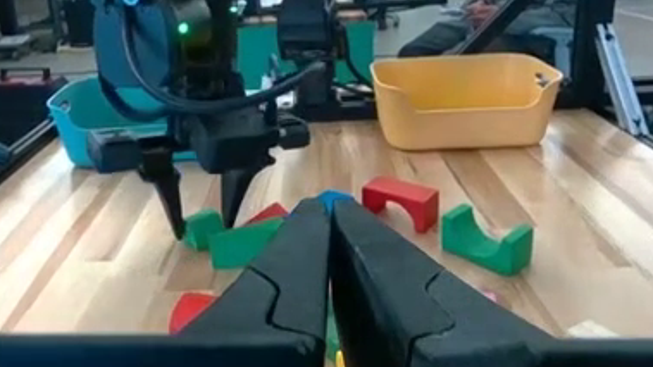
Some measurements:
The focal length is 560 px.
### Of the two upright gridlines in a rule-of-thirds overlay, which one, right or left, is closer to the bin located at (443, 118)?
Right

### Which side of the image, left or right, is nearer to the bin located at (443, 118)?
Right

